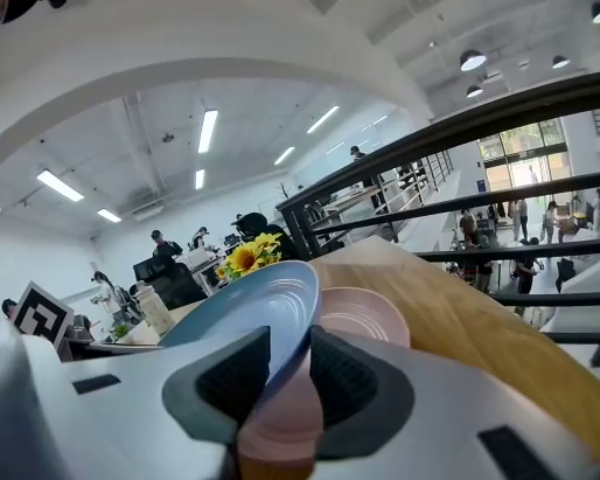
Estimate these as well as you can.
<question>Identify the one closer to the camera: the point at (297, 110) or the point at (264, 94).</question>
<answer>The nearer one is the point at (264, 94).</answer>
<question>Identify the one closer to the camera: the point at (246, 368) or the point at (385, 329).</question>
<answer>The nearer one is the point at (246, 368).</answer>
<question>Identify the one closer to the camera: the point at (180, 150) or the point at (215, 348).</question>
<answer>The nearer one is the point at (215, 348).</answer>
